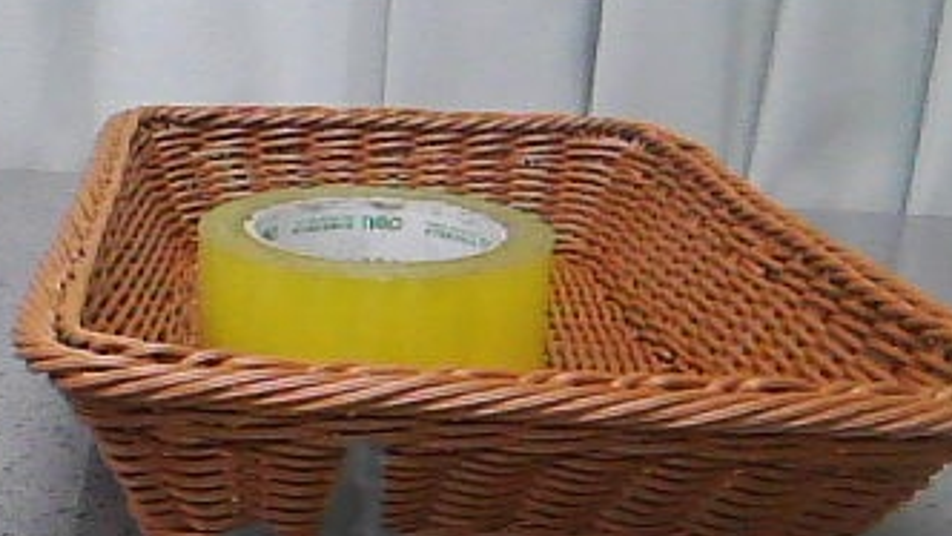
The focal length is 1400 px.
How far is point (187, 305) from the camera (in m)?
0.54
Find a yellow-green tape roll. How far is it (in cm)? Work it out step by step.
Pixel: (334, 273)
Endpoints: (198, 265), (547, 284)
Apparent size = sqrt((547 - 198)^2 + (284 - 265)^2) = 350 px
True size: about 10.4 cm
Distance from the camera = focal length * true size / apparent size = 1400 * 10.4 / 350 = 41.6 cm
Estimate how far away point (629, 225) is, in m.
0.57
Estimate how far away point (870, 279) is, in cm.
40.6
